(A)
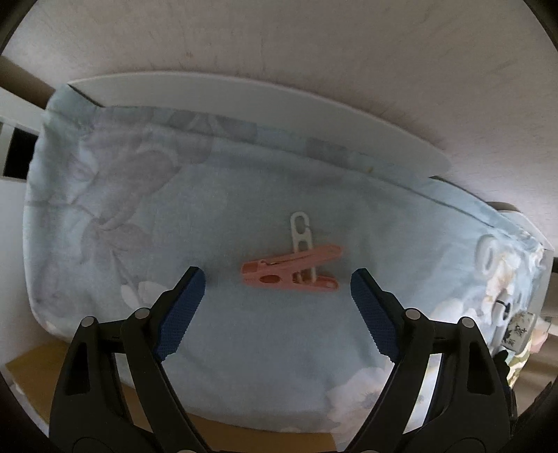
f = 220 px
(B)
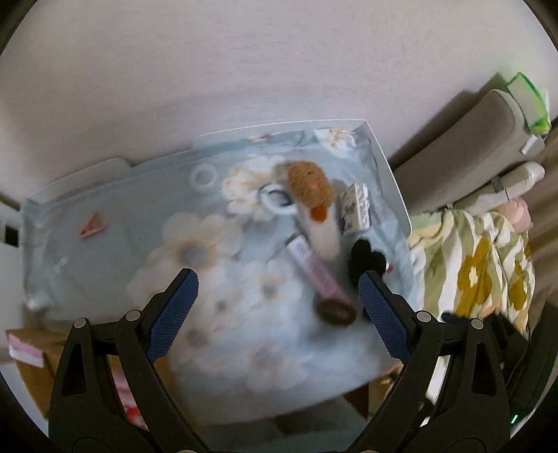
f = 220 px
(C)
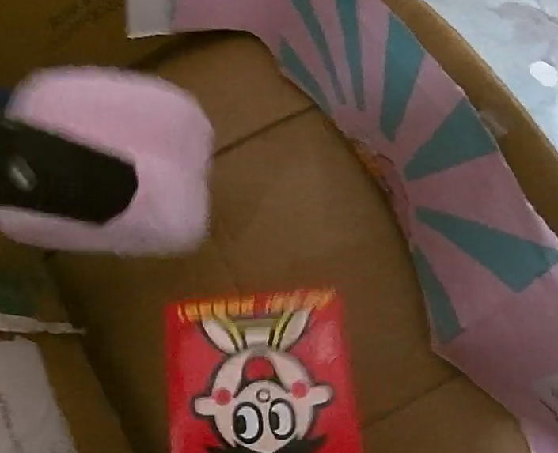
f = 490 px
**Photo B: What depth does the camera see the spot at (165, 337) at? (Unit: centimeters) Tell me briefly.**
I'd estimate 6.7 centimeters.

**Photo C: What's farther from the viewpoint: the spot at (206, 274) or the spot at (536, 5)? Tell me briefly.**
My answer is the spot at (536, 5).

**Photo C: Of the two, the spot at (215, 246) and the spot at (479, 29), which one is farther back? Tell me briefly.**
That would be the spot at (479, 29).

